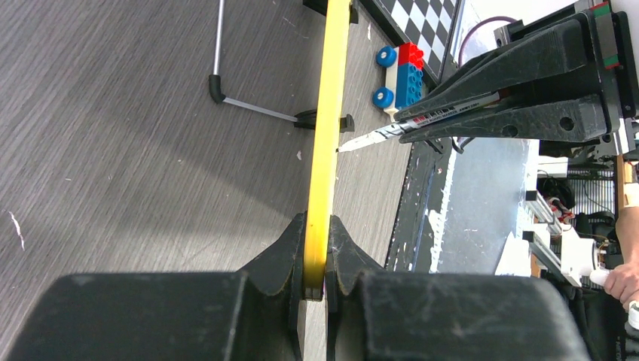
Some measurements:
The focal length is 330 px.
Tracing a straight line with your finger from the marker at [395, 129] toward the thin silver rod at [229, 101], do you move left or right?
left
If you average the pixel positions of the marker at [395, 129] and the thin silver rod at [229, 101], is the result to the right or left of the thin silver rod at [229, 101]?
right
